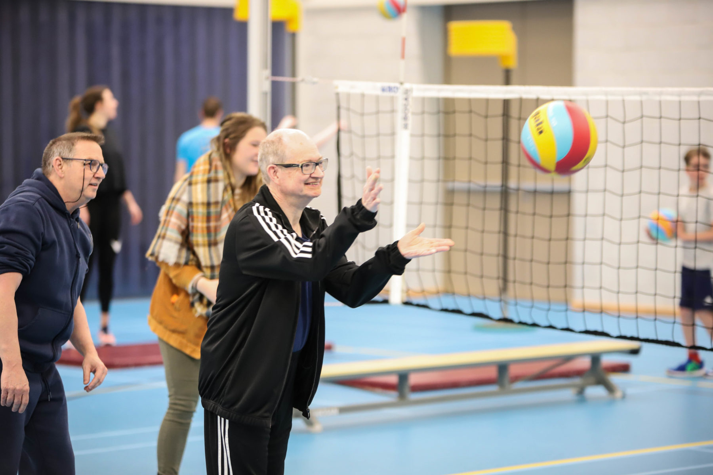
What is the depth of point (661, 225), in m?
12.227
